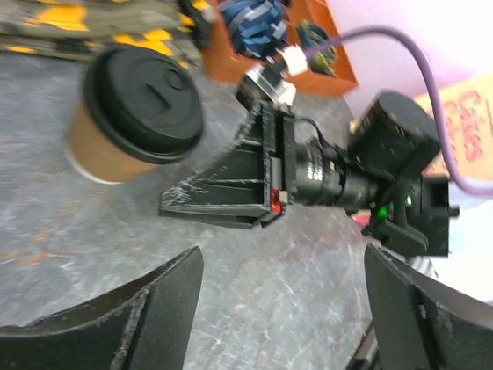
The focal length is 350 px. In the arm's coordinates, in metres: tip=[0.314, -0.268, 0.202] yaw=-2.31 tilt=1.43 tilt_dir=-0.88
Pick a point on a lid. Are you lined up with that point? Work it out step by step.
Lid: at (147, 97)
Spot straight below the gripper: (111, 318)
Error right in the image: about -0.046 m, after correcting for the viewing angle (in raw pixels, the point is right of the landing spot)
Error up in the image: about 0.123 m
Image right, in the arm's axes = (cos(yaw), sin(yaw)) = (cos(-2.31), sin(-2.31)) = (-0.674, -0.739)
Image up, in the arm's axes = (-sin(yaw), cos(yaw)) = (0.739, -0.674)
Move = error right * image right + error up * image up = -0.046 * (-0.674, -0.739) + 0.123 * (0.739, -0.674) = (0.122, -0.049) m
Goal = tip + move = (0.314, -0.268) + (0.122, -0.049) = (0.436, -0.317) m
Length of the move = sqrt(0.122^2 + (-0.049)^2) = 0.131 m
Lined up (within 0.02 m)? 0.131 >= 0.02, so no
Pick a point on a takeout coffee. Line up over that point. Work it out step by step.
Takeout coffee: at (137, 122)
Spot straight below the gripper: (111, 318)
Error right in the image: about -0.048 m, after correcting for the viewing angle (in raw pixels, the point is right of the landing spot)
Error up in the image: about 0.101 m
Image right, in the arm's axes = (cos(yaw), sin(yaw)) = (cos(-2.31), sin(-2.31)) = (-0.674, -0.739)
Image up, in the arm's axes = (-sin(yaw), cos(yaw)) = (0.739, -0.674)
Move = error right * image right + error up * image up = -0.048 * (-0.674, -0.739) + 0.101 * (0.739, -0.674) = (0.107, -0.033) m
Goal = tip + move = (0.314, -0.268) + (0.107, -0.033) = (0.421, -0.301) m
Length of the move = sqrt(0.107^2 + (-0.033)^2) = 0.112 m
Already lined up (within 0.02 m)? 0.112 >= 0.02, so no
